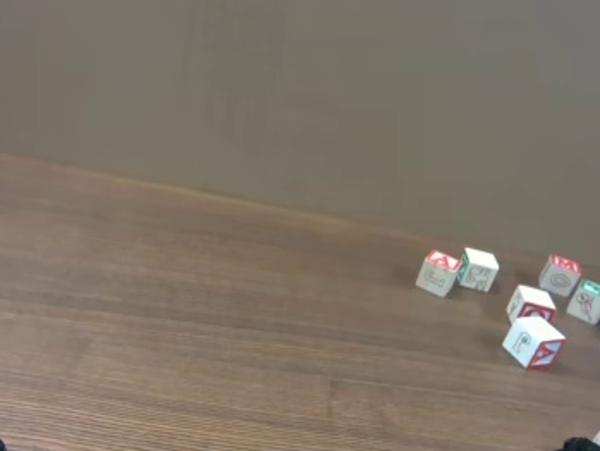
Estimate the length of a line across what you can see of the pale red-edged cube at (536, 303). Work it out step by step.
Real span ~ 3.6 cm
Edges: (509, 303), (552, 303)
Span in the image = 552 - 509 = 43 px
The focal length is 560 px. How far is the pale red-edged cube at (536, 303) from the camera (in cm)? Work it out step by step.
Depth = focal length * real span / span in the image = 560 * 3.6 / 43 = 46.9 cm
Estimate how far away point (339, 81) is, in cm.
56.3
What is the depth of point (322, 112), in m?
0.579
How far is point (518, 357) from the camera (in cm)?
45.8
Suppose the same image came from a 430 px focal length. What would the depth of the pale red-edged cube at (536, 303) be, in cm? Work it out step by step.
Depth = focal length * real span / span in the image = 430 * 3.6 / 43 = 36.0 cm
